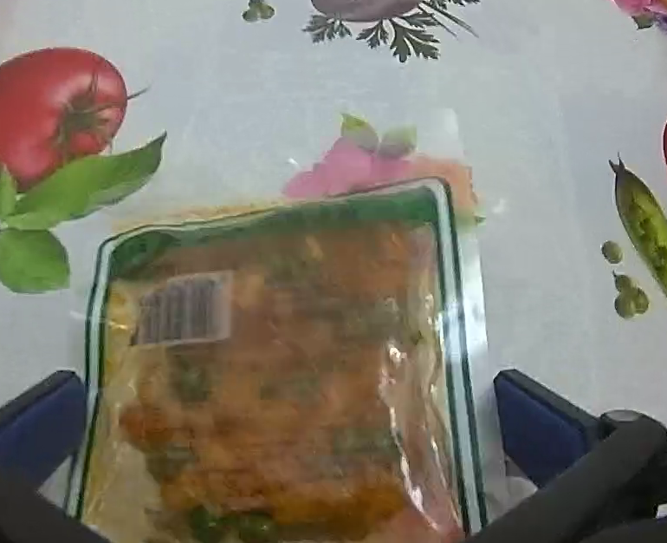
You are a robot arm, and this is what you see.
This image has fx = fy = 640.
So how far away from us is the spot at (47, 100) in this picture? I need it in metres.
0.204
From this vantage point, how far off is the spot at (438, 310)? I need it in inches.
5.9
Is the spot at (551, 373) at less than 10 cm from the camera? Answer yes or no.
No.
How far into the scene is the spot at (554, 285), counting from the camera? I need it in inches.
7.1
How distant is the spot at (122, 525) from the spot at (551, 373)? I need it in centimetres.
11.6
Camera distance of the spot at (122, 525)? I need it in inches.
5.4
